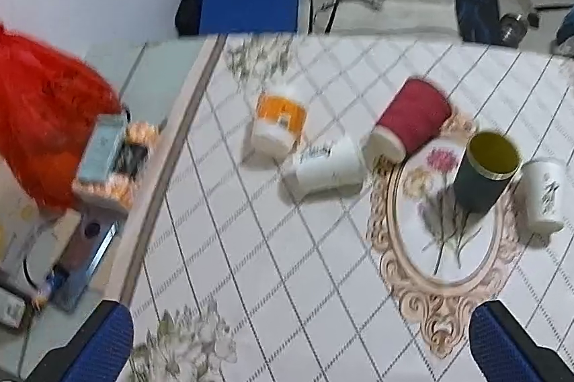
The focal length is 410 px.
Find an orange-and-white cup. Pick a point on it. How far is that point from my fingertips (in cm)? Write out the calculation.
Where the fingertips would meet: at (297, 288), depth: about 13.1 cm
Orange-and-white cup: at (276, 127), depth: about 55.2 cm
Ahead = object depth - fingertip depth = 55.2 - 13.1 = 42.1 cm
Right of the fingertips: about -2.9 cm
Down from the fingertips: about -10.7 cm
Straight-line distance = sqrt(ahead^2 + right^2 + down^2) = sqrt(42.1^2 + (-2.9)^2 + (-10.7)^2) = 43.5 cm
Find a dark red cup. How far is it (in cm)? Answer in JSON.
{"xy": [406, 127], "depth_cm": 53.6}
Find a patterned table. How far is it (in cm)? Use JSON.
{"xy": [296, 331], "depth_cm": 46.5}
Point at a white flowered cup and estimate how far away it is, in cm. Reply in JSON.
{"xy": [544, 194], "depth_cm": 46.3}
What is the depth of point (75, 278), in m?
0.52
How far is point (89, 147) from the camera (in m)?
0.56
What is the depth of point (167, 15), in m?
1.15
